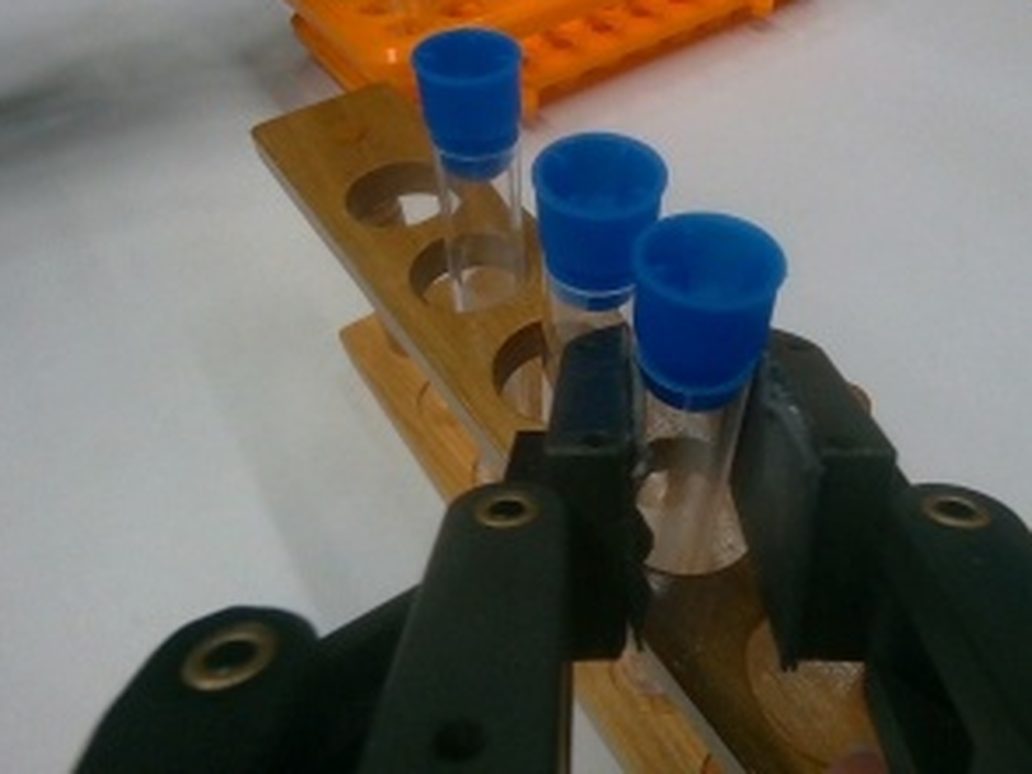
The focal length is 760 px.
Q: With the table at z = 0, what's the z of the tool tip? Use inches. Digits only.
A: 3.6
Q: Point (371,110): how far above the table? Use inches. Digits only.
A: 3.4
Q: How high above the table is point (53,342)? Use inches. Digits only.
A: 0.0
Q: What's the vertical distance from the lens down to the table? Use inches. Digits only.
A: 7.1
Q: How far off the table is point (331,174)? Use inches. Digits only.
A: 3.4
